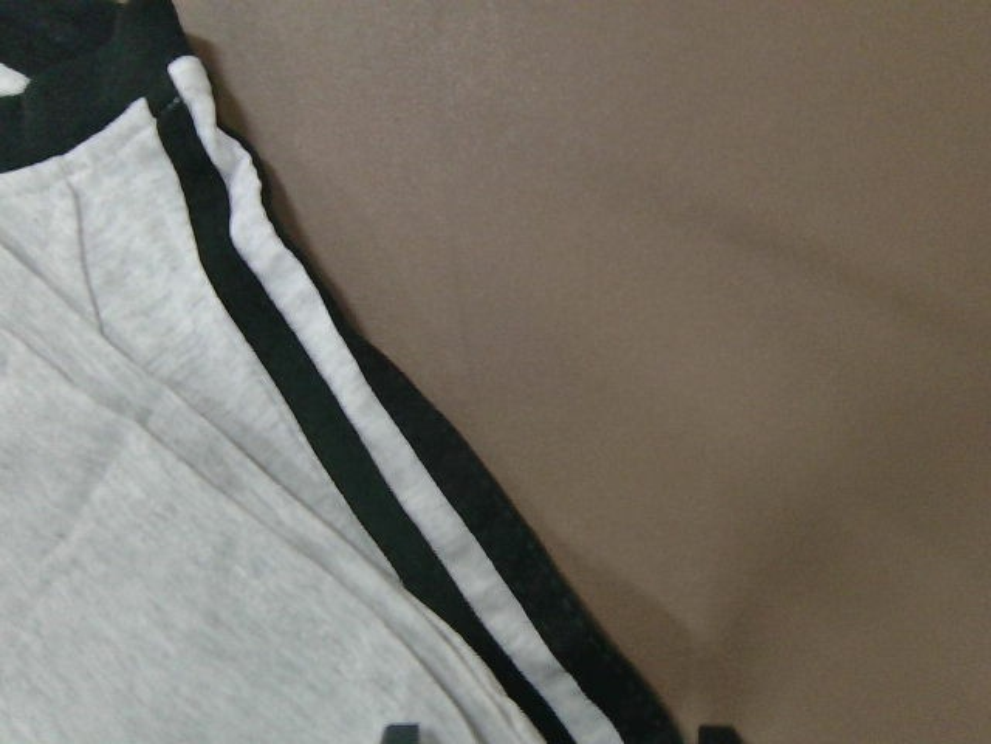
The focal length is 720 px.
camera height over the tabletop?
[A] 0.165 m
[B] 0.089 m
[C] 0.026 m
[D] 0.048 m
A

